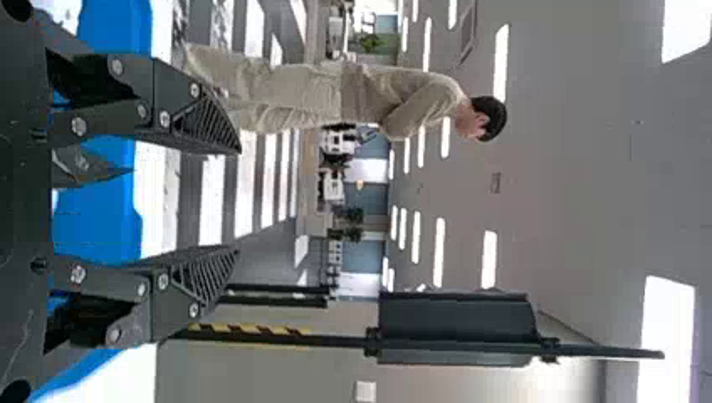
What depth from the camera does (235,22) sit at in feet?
9.79

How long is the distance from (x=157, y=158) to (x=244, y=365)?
2083 millimetres

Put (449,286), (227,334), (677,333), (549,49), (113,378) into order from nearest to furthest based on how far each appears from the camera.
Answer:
1. (113,378)
2. (227,334)
3. (677,333)
4. (549,49)
5. (449,286)

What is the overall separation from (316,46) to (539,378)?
6.66 m

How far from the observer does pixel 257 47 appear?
3.57 m

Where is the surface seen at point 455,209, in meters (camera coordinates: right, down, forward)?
(1.497, 0.145, 5.500)

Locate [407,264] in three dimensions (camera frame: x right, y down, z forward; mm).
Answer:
(1140, 1475, 8241)

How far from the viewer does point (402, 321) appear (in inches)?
62.41

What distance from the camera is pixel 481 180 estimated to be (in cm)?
457.2

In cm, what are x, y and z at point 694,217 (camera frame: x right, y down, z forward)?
(164.0, 8.8, 175.1)

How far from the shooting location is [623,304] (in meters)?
2.15

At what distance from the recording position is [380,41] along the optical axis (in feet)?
31.47

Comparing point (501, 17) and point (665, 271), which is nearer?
point (665, 271)

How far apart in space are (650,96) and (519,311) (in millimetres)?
1513

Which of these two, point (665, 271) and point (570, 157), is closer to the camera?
point (665, 271)

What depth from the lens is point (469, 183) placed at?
501.5 centimetres

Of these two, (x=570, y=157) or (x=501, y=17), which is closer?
(x=570, y=157)

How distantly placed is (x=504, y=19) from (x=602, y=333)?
345.6 centimetres

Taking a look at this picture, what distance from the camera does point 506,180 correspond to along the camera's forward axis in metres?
3.89

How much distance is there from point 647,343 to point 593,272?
565 millimetres

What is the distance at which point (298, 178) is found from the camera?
6.30 meters

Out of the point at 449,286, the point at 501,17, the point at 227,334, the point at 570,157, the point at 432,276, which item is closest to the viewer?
the point at 227,334

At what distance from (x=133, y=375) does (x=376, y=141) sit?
9.94 metres
